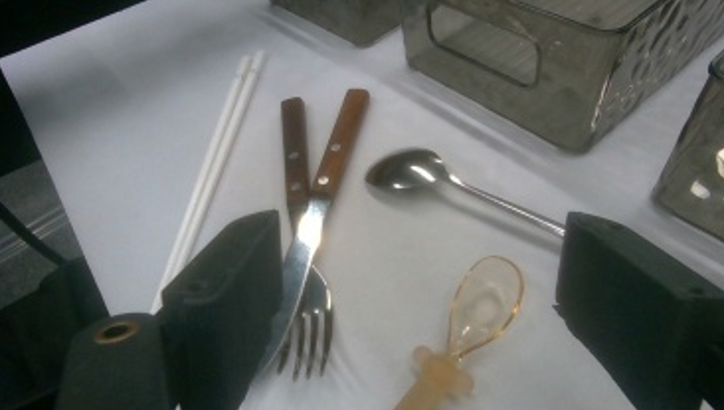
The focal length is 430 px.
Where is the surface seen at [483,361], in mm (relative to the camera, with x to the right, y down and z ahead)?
(51, 66, 178)

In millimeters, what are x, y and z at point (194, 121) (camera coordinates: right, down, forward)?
(-123, -61, 323)

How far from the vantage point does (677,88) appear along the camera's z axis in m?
0.261

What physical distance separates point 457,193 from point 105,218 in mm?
216

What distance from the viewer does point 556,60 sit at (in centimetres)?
20.9

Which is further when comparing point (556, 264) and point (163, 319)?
point (556, 264)

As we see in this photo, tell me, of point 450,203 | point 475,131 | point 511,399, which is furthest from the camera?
point 475,131

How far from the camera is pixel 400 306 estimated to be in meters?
0.201

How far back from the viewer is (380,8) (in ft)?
1.105

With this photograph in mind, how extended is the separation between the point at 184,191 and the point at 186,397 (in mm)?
227

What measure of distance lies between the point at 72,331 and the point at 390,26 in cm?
31.9

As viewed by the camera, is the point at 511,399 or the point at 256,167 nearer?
the point at 511,399

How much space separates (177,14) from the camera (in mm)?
446

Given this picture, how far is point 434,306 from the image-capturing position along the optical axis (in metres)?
0.198

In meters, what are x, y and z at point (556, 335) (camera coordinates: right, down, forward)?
(0.083, 0.056, 0.179)

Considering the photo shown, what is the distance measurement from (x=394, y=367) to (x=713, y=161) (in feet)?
0.524

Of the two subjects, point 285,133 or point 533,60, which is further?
point 285,133

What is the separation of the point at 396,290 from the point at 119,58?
0.358 meters

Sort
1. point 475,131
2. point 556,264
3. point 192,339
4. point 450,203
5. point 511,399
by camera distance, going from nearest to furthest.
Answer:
point 192,339
point 511,399
point 556,264
point 450,203
point 475,131

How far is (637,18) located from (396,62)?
6.84 inches

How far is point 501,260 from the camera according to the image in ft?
0.675

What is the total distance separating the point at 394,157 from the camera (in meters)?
0.254

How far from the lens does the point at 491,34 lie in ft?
0.858
